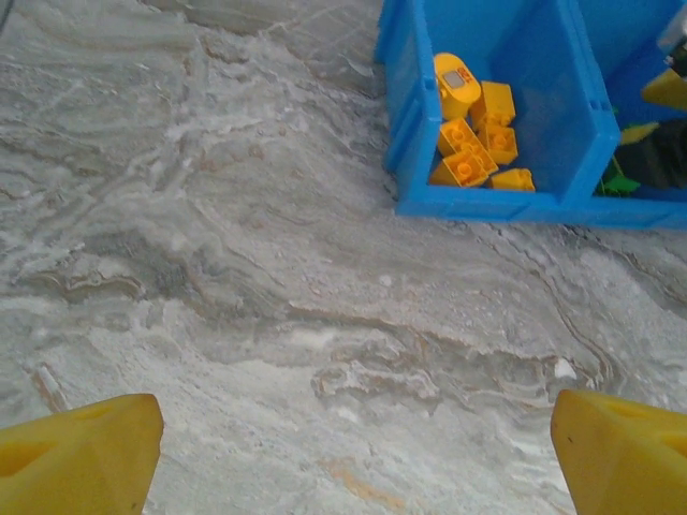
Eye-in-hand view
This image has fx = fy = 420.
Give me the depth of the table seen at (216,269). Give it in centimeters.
34.4 cm.
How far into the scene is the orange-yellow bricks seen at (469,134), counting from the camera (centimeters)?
41.5 cm.
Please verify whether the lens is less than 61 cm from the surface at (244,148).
Yep.
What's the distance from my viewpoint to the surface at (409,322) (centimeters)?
36.1 cm.
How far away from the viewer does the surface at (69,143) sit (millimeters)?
356 mm.
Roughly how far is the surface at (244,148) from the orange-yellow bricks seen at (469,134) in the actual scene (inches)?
8.6 in.
